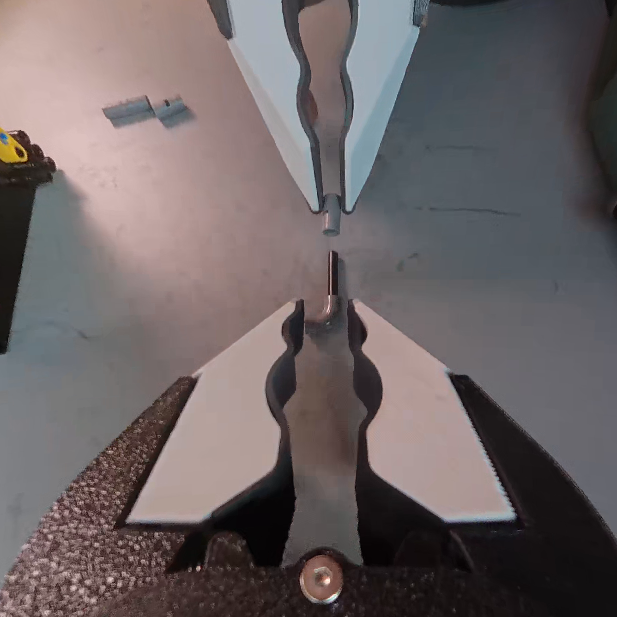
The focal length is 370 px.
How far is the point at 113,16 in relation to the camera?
257 millimetres

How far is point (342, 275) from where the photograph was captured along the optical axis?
0.566 feet

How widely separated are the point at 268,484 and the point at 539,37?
27.1cm

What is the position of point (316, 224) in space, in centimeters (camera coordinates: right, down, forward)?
(0.5, -3.9, 18.5)

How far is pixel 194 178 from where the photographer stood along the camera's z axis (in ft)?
0.67

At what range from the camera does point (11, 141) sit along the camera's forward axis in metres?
0.19

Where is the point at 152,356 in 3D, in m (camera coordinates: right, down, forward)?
(-0.067, 0.022, 0.168)

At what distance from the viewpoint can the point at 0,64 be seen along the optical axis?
25.0cm

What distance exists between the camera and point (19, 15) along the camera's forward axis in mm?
265

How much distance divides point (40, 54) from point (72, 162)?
88 millimetres

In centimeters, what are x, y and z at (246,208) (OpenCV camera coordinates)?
(-2.9, -4.8, 19.3)

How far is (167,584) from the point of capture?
4.9cm

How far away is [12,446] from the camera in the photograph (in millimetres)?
159

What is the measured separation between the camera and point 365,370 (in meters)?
0.10

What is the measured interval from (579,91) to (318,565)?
0.25 metres
